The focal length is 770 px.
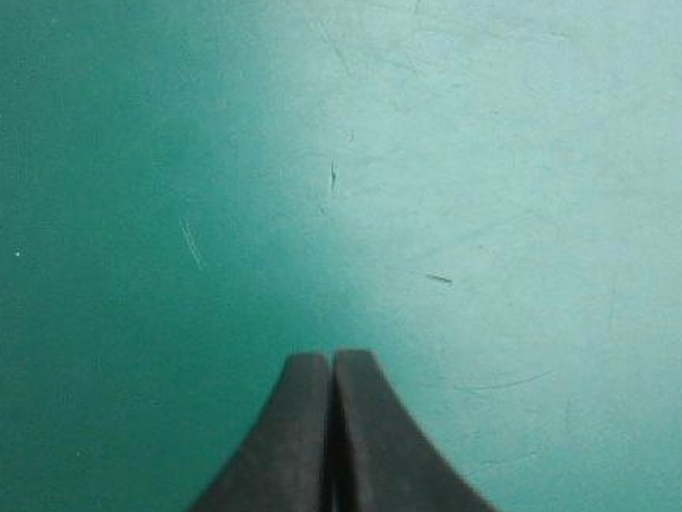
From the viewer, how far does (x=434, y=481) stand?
8.2 centimetres

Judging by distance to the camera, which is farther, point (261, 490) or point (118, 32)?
point (118, 32)

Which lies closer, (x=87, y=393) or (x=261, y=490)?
(x=261, y=490)

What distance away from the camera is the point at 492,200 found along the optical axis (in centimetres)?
26.9

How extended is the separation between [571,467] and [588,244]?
0.076m

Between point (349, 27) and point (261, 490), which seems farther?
point (349, 27)

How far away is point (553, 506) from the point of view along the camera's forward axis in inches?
10.64

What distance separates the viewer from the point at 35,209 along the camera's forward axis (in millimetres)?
261

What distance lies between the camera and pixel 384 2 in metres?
0.268

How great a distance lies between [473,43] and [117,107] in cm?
12.6

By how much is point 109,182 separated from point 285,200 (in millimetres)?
60

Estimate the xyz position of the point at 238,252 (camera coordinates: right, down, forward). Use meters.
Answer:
(-0.035, -0.001, 0.264)

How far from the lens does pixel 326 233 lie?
266mm

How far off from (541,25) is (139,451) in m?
0.201

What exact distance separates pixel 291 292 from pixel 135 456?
7.5cm

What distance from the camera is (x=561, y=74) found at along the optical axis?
0.271m

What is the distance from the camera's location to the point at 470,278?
0.269 meters

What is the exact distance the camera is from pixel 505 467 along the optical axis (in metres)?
0.269

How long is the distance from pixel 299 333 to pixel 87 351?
0.071 meters

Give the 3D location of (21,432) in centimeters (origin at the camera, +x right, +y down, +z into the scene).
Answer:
(-10.6, 5.8, 26.1)

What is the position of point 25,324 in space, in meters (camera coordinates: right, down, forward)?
(-0.105, 0.023, 0.261)
